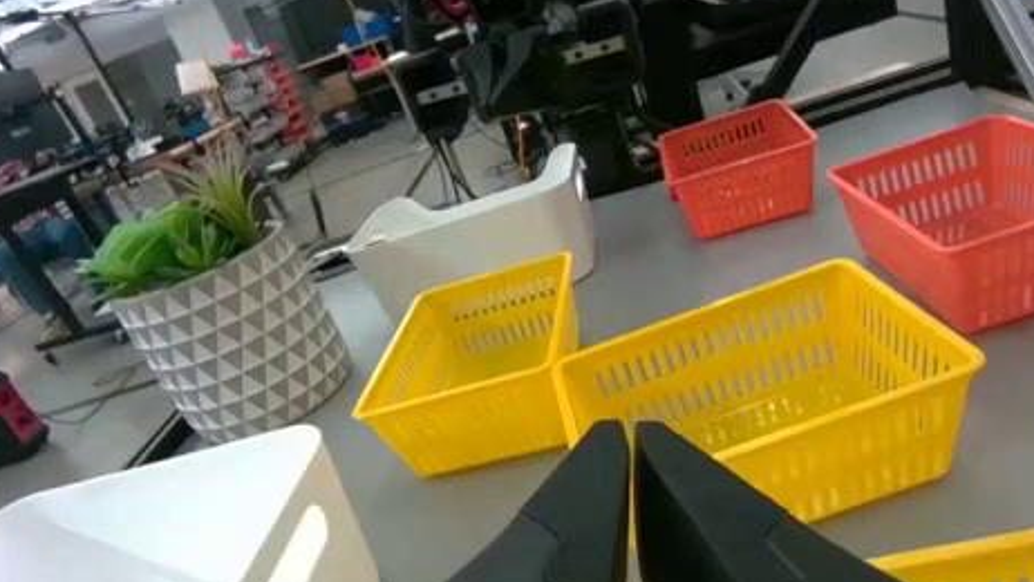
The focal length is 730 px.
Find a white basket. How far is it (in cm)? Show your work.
Location: (419, 249)
Edge pixels: (363, 279), (588, 205)
Size in the image = √((588 − 363)² + (279 − 205)²) = 237 px
Actual size ≈ 21.4 cm
Distance from the camera = focal length × actual size ÷ size in the image = 730 × 21.4 ÷ 237 = 65.9 cm
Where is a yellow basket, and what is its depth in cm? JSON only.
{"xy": [459, 395], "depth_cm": 40.6}
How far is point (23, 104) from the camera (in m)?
3.814
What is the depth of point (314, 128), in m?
4.439
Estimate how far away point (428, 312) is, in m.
0.561
